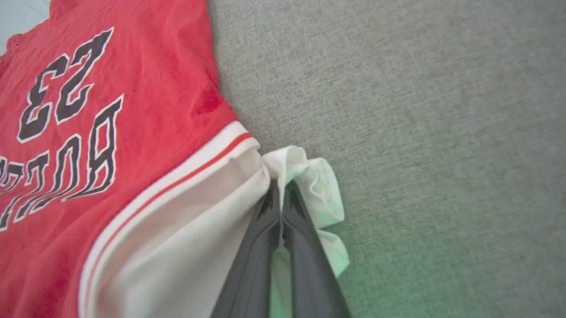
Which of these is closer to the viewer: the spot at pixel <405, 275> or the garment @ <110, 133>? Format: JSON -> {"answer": "spot at pixel <405, 275>"}
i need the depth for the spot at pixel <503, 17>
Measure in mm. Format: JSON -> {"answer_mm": 91}
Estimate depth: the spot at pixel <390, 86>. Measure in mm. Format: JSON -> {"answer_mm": 97}
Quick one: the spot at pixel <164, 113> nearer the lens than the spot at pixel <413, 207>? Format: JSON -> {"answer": false}
